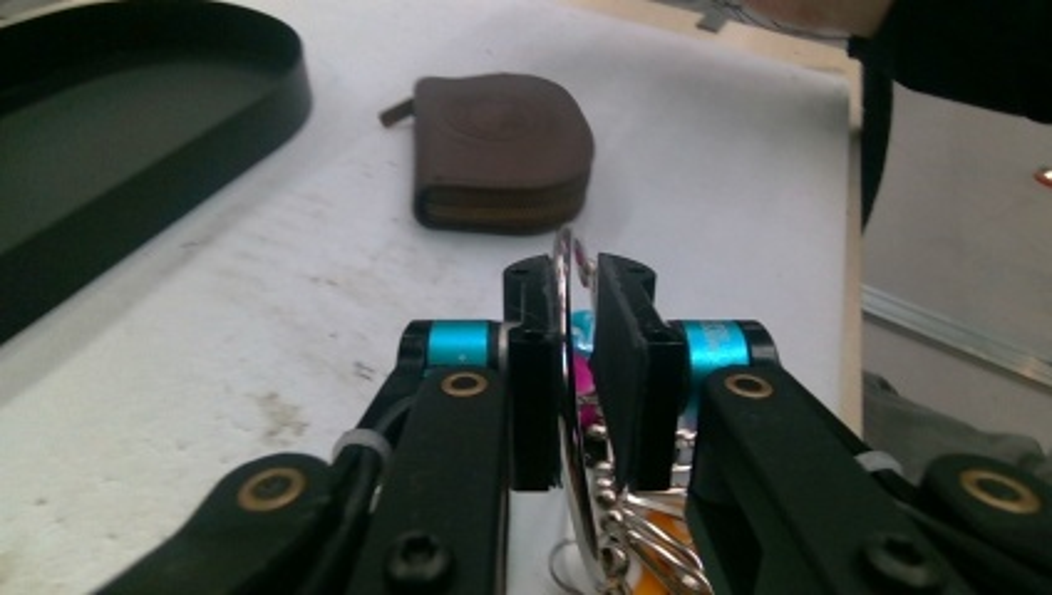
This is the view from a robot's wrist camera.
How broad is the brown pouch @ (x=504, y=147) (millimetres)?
approximately 81 millimeters
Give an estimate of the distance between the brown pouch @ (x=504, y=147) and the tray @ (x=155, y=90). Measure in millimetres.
approximately 218 millimeters
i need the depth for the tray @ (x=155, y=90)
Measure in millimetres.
approximately 307 millimeters
